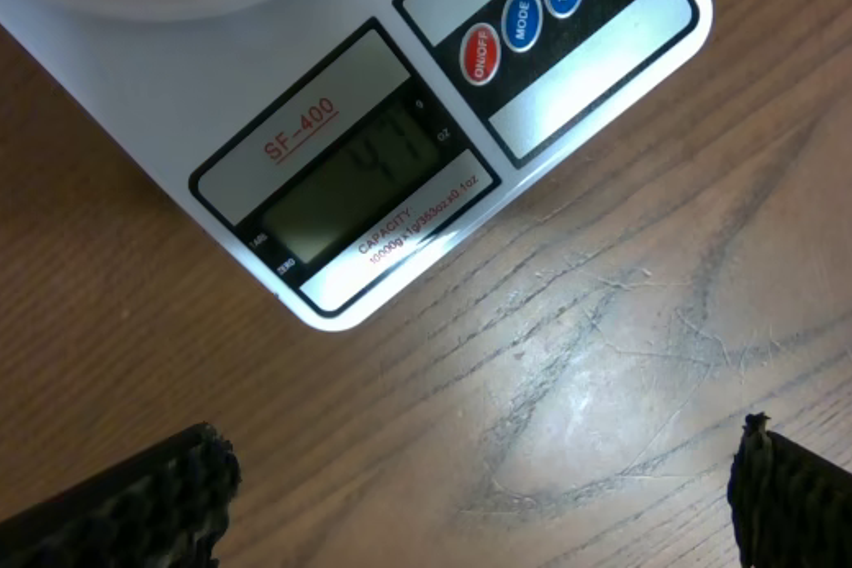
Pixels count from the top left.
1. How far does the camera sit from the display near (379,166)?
Depth: 14.9 centimetres.
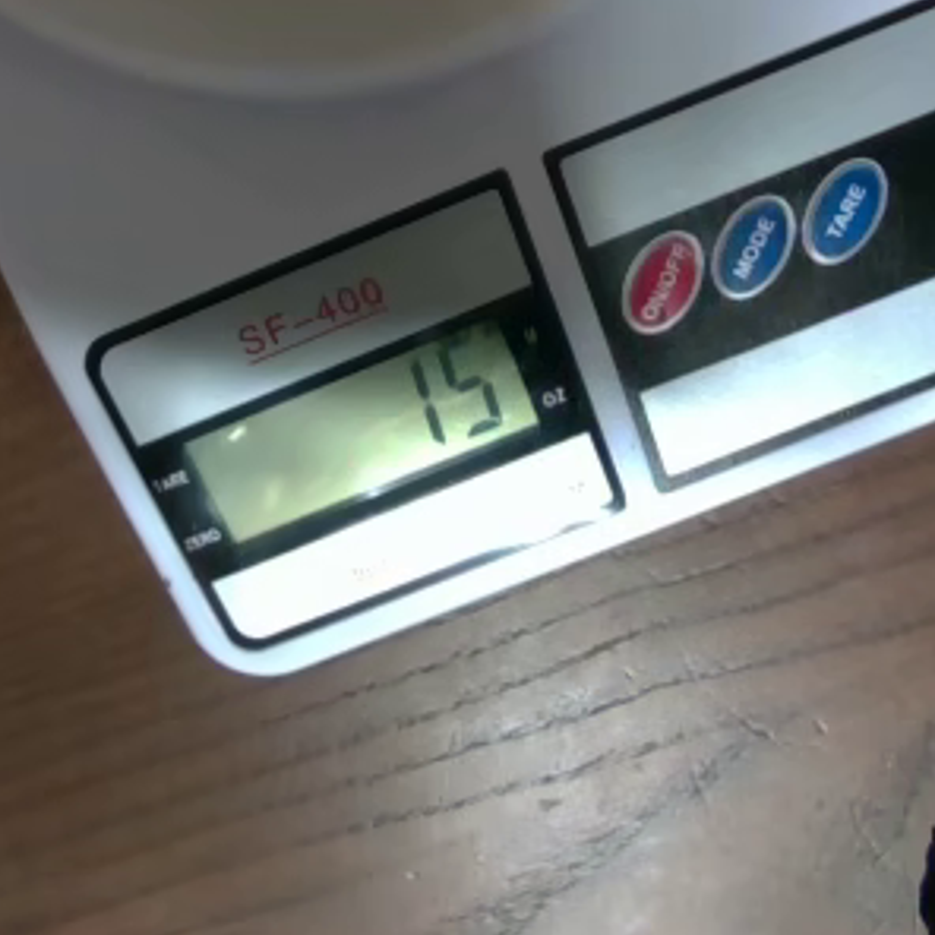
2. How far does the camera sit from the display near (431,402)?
Depth: 15.7 centimetres.
